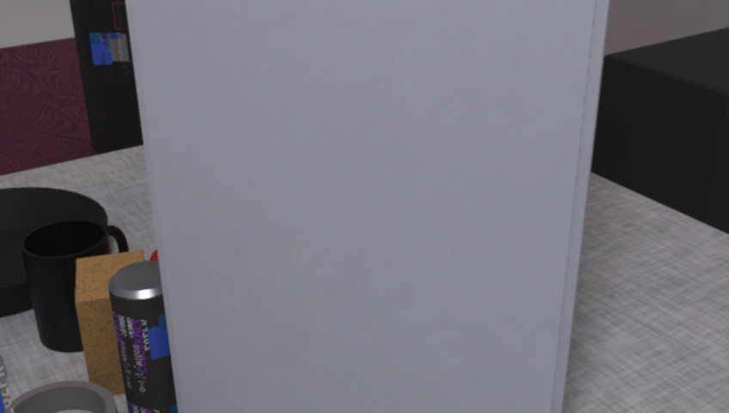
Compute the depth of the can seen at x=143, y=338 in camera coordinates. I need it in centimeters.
64.4 cm
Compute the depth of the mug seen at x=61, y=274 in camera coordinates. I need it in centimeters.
75.6 cm
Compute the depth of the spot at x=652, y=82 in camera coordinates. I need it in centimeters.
147.4 cm
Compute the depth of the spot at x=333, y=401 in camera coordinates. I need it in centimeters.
60.2 cm
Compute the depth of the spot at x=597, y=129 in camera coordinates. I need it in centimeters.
160.9 cm
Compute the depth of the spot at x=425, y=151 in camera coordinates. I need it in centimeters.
50.1 cm
